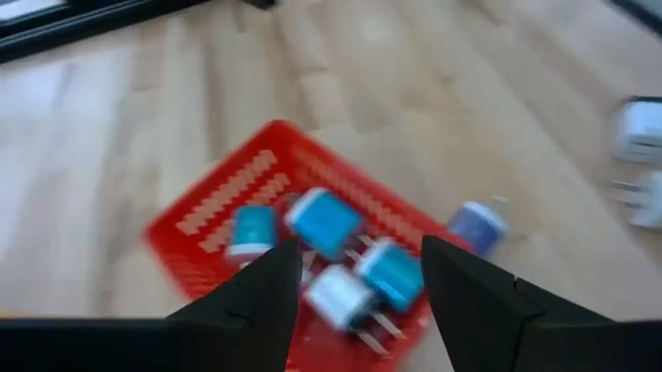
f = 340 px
Roughly how far is the spot at [224, 143] from the spot at [569, 120] in the actual scene? 28cm
Need depth of the spot at [505, 29] from the camera. 32cm
Pick the farther one: the spot at [73, 85] or the spot at [224, 143]. the spot at [73, 85]
